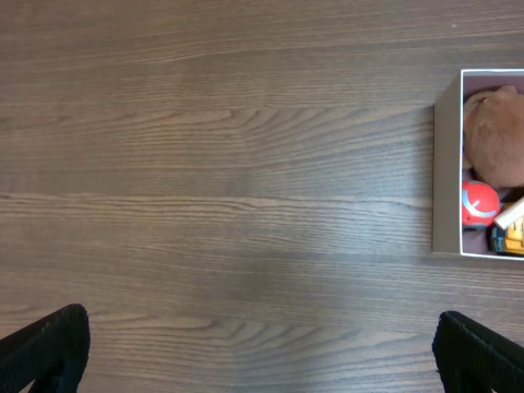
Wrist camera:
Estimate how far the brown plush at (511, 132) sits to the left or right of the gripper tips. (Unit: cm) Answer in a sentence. Relative to the jaws, the side-to-side position of the brown plush at (511, 132) is 25.0 cm to the right.
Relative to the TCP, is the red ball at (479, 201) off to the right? Yes.
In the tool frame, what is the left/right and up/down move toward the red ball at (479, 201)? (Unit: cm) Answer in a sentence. The in-plane displacement from the gripper axis to the red ball at (479, 201) amounts to 22.7 cm to the right and 9.6 cm down.
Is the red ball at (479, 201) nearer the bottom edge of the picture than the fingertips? No.
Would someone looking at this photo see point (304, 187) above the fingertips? Yes.
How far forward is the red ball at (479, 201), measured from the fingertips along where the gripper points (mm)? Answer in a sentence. For the fingertips to be even with the red ball at (479, 201), the arm must advance 263 mm.
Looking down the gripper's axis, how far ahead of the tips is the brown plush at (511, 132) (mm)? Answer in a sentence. The along-axis distance from the fingertips to the brown plush at (511, 132) works out to 279 mm.
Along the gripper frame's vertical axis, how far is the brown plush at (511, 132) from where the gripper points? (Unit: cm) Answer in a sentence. The up/down offset of the brown plush at (511, 132) from the tool axis, in the end effector's frame, is 2.5 cm down.
